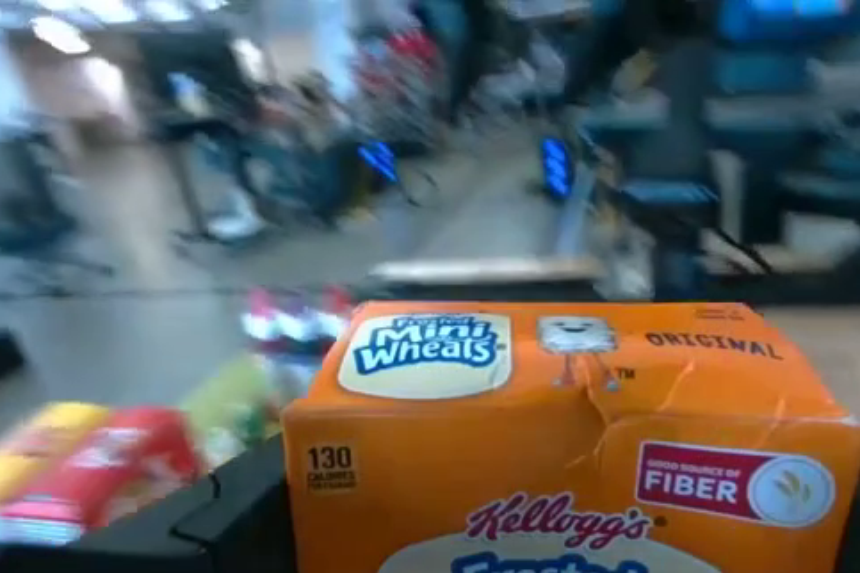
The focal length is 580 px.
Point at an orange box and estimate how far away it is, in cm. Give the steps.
Position in the image: (576, 465)
Edges: (289, 471), (859, 471)
Size in pixels = 859 − 289 = 570 px
Actual size ≈ 6.9 cm
Distance from the camera = focal length × actual size ÷ size in pixels = 580 × 6.9 ÷ 570 = 7.0 cm
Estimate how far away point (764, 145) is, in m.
0.79
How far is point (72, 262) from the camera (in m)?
4.07
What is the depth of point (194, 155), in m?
4.16
